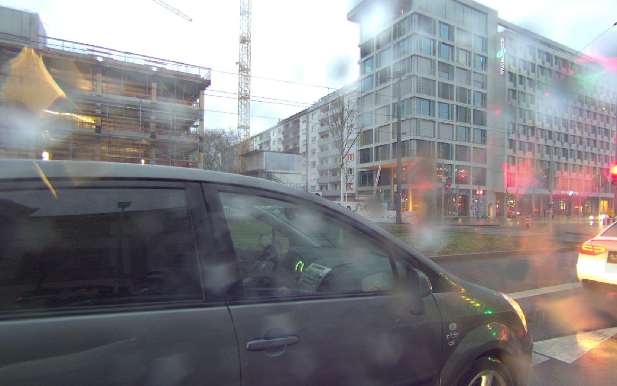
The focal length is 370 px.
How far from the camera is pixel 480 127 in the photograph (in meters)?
63.2

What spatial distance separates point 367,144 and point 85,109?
42238mm

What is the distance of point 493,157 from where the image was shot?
63.8m

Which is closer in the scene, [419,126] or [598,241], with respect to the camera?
[598,241]

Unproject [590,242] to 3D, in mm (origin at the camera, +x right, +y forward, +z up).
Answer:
(4336, 5537, -731)

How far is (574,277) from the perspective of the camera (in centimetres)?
552

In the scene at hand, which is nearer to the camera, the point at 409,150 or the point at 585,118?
the point at 409,150

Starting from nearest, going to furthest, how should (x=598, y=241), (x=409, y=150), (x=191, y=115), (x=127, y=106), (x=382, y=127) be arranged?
(x=598, y=241) → (x=127, y=106) → (x=191, y=115) → (x=409, y=150) → (x=382, y=127)

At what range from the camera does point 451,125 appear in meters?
59.2

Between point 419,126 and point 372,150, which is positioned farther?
point 372,150

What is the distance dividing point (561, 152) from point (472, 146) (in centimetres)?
2535

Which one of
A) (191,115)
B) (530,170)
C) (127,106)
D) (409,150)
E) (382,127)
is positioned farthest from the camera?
(530,170)

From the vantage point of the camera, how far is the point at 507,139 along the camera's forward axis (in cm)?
6394

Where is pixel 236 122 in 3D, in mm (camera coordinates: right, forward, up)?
(-13076, 66950, 12239)

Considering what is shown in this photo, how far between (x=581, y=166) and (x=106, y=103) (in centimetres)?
8682

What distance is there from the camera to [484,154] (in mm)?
63329

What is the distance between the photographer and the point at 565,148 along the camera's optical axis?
238ft

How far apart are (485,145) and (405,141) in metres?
17.6

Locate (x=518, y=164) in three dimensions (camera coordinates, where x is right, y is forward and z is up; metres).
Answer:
(37.61, 64.94, 4.93)

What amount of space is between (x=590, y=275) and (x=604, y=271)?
0.22 m

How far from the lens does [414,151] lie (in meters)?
55.4

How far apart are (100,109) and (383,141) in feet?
135

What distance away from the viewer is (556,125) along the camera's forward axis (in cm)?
7071
